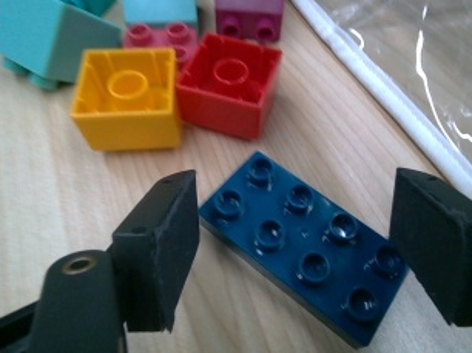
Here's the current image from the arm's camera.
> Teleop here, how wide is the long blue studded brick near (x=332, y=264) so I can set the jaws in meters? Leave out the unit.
0.030
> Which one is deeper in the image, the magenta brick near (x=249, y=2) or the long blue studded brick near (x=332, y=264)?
magenta brick
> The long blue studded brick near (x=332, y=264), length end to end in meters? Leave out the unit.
0.059
